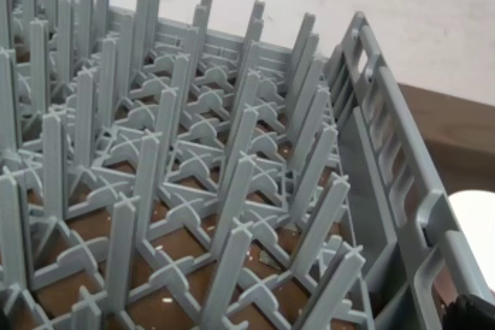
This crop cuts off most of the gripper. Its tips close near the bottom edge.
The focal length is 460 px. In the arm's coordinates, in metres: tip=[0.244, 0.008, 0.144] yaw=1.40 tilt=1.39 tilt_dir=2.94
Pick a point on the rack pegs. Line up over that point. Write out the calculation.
Rack pegs: at (118, 215)
Where the gripper would land: below the image
Error right in the image: about -0.031 m
Error up in the image: about 0.090 m
Image right, in the arm's axes = (cos(yaw), sin(yaw)) = (cos(1.40), sin(1.40)) = (0.170, 0.985)
Image up, in the arm's axes = (-sin(yaw), cos(yaw)) = (-0.985, 0.170)
Move = error right * image right + error up * image up = -0.031 * (0.170, 0.985) + 0.090 * (-0.985, 0.170) = (-0.094, -0.015) m
Goal = tip + move = (0.244, 0.008) + (-0.094, -0.015) = (0.150, -0.007) m
Distance to move = sqrt((-0.094)^2 + (-0.015)^2) = 0.095 m
Lined up already (within 0.02 m)? 0.095 >= 0.02, so no
